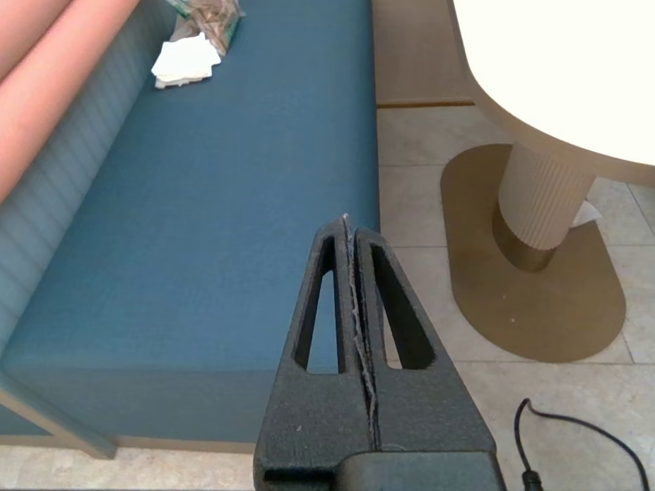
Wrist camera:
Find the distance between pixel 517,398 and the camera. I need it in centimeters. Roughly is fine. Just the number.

96

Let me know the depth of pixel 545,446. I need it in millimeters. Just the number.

899

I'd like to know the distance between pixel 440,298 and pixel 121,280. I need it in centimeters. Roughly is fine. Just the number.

75

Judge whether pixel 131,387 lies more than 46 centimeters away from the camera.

Yep.

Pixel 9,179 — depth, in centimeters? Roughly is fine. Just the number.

60

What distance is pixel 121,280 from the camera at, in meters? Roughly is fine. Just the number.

0.67

